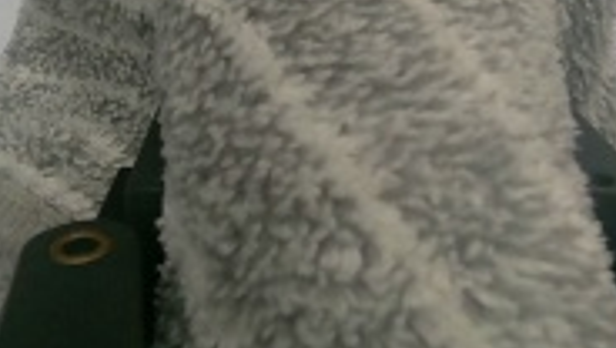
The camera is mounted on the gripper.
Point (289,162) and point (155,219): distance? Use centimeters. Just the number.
1.9
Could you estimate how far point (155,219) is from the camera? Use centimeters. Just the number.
7.5
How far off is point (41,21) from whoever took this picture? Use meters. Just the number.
0.097
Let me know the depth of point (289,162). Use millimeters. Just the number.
64
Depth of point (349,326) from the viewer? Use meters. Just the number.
0.059
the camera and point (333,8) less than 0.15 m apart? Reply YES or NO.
YES
